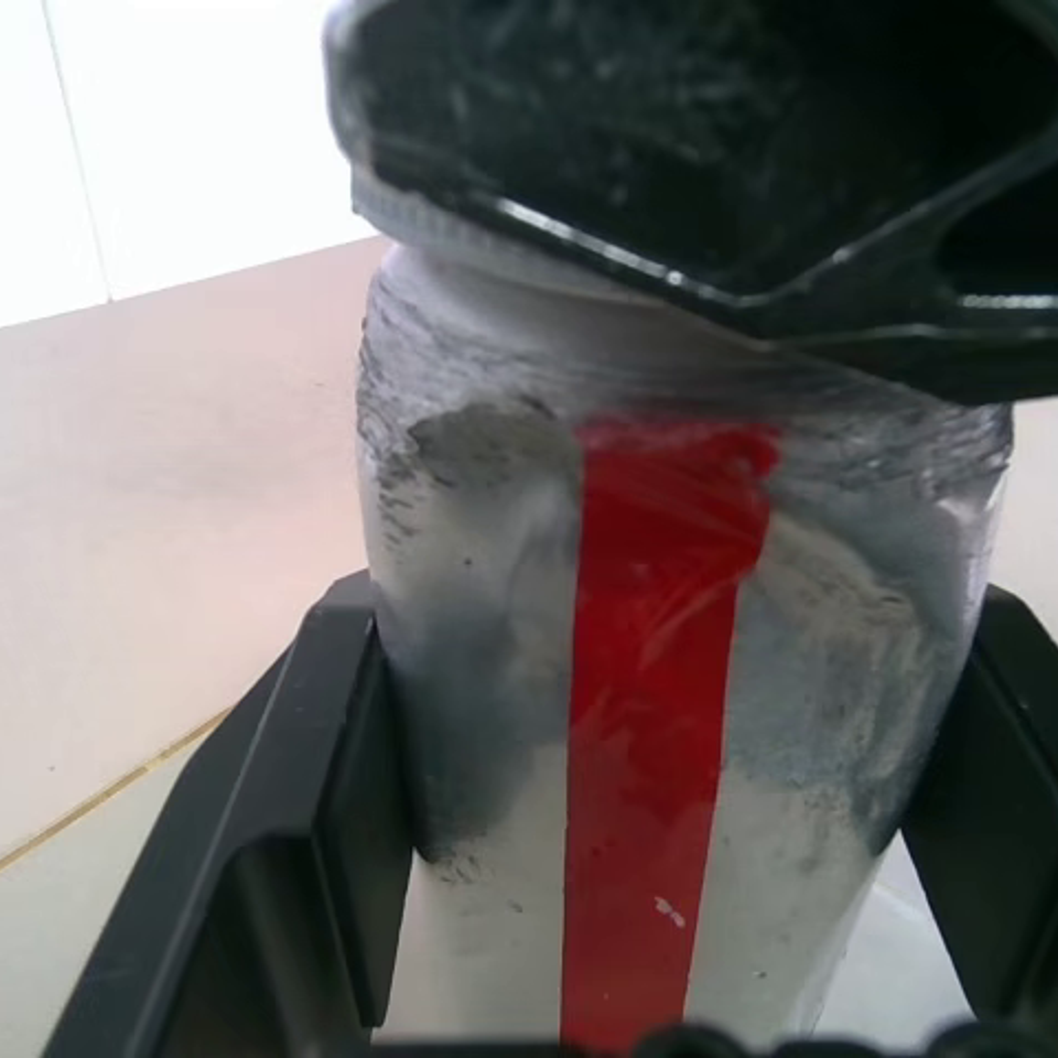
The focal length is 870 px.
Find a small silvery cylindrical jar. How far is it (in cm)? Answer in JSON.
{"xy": [677, 556], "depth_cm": 5.7}
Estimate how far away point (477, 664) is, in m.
0.06
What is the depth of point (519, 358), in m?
0.06
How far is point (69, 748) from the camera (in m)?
0.24
